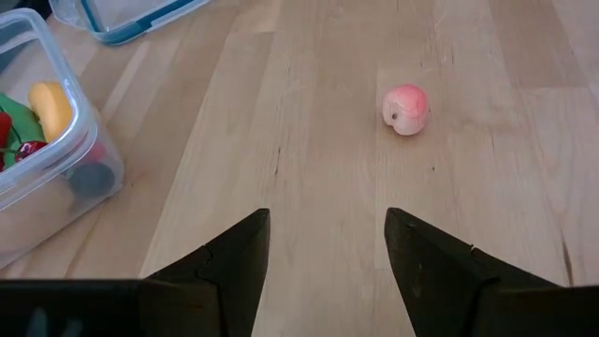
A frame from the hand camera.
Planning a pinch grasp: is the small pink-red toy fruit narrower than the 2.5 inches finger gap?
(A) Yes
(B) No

A

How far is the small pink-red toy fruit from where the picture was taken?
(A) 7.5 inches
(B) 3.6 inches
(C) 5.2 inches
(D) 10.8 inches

A

